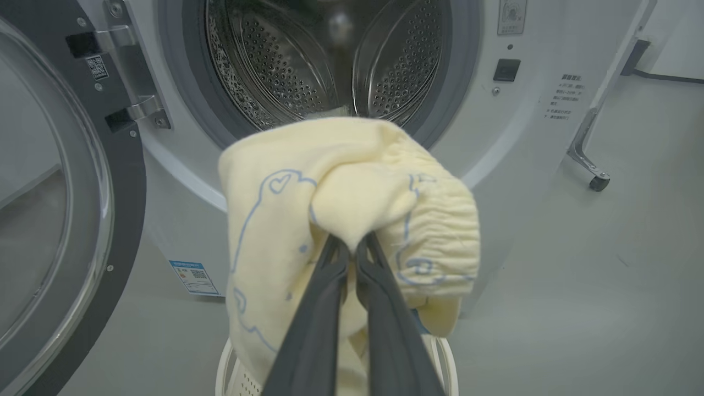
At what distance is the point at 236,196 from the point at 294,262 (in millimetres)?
39

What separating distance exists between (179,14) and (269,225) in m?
0.28

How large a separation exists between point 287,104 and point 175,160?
0.18m

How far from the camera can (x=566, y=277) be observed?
62.6cm

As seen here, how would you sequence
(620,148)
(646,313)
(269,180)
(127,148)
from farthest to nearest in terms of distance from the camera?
1. (620,148)
2. (646,313)
3. (127,148)
4. (269,180)

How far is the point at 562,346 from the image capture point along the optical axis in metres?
0.50

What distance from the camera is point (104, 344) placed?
495mm

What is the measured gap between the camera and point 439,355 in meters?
0.36

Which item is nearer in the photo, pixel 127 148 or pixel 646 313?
pixel 127 148

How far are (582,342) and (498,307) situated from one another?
162 mm

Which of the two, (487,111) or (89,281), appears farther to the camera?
(487,111)

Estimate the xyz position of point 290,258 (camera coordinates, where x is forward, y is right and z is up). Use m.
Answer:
(0.097, -0.022, -0.024)

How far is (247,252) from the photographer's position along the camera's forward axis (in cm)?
10.3

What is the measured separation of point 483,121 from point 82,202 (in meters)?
0.40

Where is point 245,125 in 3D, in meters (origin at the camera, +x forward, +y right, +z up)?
(0.370, -0.147, 0.093)

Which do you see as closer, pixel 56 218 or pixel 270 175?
pixel 270 175

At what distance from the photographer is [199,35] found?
29.0 cm

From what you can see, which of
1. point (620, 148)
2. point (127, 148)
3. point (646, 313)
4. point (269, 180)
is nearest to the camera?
point (269, 180)

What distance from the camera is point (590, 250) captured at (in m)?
0.70

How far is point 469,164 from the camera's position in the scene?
13.20 inches

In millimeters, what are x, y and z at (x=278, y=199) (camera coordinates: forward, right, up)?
(101, -27, -3)

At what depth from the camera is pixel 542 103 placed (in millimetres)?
272

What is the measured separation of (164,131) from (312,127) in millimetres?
306
